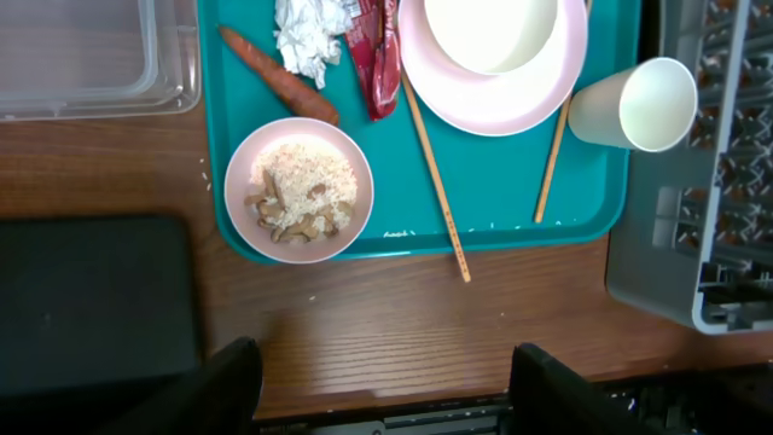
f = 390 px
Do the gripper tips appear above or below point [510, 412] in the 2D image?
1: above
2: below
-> 1
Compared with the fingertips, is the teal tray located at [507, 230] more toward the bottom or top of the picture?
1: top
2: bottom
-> 1
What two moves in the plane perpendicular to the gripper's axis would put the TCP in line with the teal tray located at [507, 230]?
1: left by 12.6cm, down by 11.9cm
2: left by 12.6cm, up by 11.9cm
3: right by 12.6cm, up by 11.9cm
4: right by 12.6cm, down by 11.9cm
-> 4
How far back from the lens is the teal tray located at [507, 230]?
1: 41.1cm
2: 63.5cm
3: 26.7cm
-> 1
